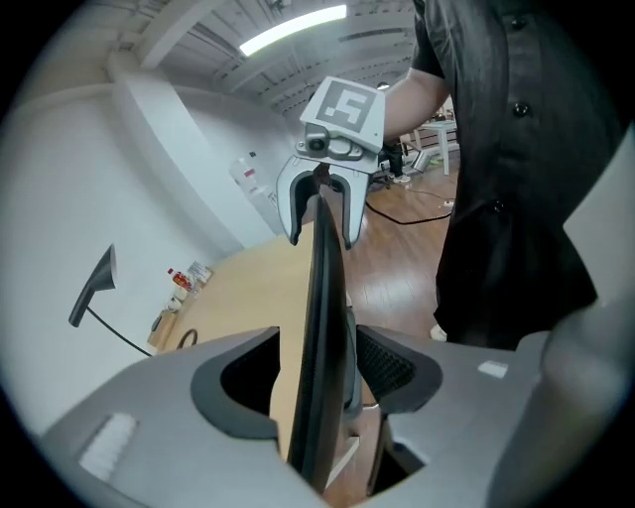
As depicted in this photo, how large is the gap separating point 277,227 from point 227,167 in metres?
1.067

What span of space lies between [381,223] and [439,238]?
641 millimetres

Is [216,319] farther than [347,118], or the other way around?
[216,319]

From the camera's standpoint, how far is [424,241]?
3.866 feet

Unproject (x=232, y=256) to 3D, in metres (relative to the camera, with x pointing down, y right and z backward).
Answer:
(0.026, -0.527, -0.858)

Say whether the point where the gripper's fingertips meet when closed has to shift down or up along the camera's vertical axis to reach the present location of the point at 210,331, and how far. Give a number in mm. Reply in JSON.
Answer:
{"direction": "down", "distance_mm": 255}

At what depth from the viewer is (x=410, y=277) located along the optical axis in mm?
1039

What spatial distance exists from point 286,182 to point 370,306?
3.615ft

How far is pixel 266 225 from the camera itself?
67.71 inches

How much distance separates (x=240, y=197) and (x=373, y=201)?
1697 mm

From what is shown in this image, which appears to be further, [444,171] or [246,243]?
[444,171]

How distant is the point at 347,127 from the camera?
0.391 ft

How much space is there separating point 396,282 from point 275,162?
11.498 feet

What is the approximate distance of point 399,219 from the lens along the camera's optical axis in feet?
4.948

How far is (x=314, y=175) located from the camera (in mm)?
164

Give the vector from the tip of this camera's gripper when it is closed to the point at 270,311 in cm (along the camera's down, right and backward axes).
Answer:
(12.5, -14.8, -31.1)

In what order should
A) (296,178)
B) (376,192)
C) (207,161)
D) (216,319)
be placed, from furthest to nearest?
(376,192) > (207,161) > (216,319) > (296,178)

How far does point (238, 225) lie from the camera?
4.161 feet

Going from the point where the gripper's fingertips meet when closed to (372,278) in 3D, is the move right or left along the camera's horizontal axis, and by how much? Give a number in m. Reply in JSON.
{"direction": "right", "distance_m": 0.464}

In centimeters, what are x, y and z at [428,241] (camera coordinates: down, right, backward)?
(-9.7, 100.9, -115.7)

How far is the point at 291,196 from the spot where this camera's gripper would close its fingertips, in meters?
0.136

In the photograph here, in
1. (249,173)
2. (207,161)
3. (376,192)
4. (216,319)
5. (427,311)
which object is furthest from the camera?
(376,192)

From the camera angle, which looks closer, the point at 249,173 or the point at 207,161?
the point at 207,161

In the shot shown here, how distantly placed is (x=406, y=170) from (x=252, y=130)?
303.3cm

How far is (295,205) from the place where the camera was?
0.168 metres

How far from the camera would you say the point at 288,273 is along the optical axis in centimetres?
50.9

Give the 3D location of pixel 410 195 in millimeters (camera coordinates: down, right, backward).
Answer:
(-747, 1237, -1703)
